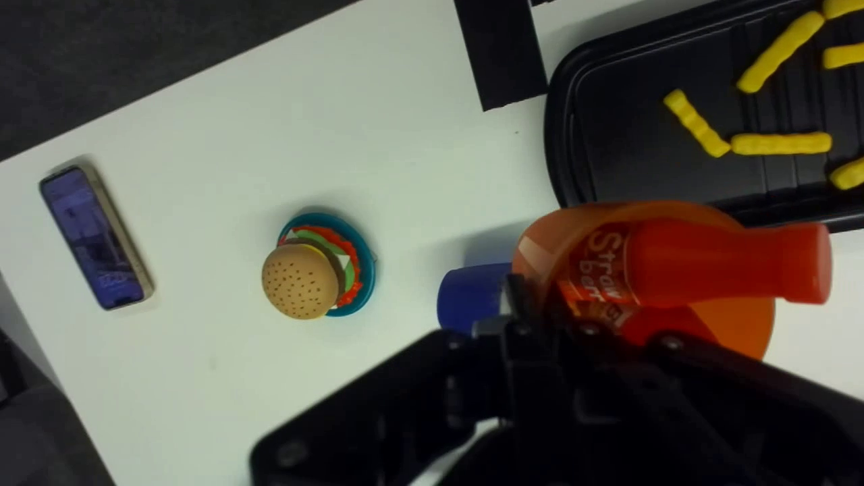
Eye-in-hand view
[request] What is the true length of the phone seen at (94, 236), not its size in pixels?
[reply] 0.149 metres
